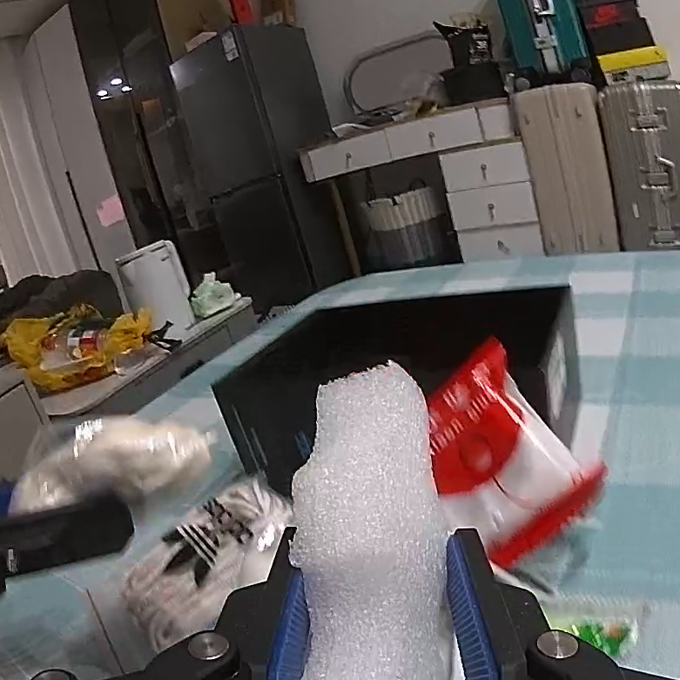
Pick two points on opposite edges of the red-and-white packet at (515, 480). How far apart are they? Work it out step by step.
Physical size: about 6.3 cm
Edges: (439, 390), (559, 532)
Size in pixels = sqrt((559 - 439)^2 + (532 - 390)^2) = 186 px
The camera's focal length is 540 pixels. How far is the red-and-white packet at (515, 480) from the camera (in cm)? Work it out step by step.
Depth = focal length * physical size / size in pixels = 540 * 6.3 / 186 = 18.3 cm
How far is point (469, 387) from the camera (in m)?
0.180
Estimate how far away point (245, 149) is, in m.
2.243
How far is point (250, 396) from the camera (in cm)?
26.8
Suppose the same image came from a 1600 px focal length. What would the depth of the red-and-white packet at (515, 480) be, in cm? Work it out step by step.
Depth = focal length * physical size / size in pixels = 1600 * 6.3 / 186 = 54.2 cm
